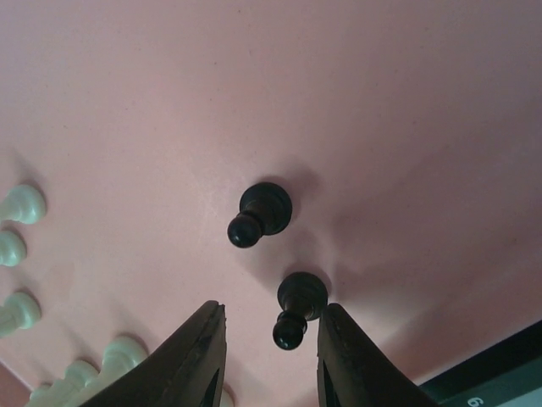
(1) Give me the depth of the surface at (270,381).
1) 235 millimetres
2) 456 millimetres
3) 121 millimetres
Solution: 3
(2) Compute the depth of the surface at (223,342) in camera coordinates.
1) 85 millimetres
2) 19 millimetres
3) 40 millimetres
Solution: 1
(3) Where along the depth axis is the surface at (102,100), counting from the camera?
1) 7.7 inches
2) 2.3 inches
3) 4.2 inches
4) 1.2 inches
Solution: 3
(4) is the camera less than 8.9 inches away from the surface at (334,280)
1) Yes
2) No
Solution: 1
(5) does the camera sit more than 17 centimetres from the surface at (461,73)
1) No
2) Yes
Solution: 1
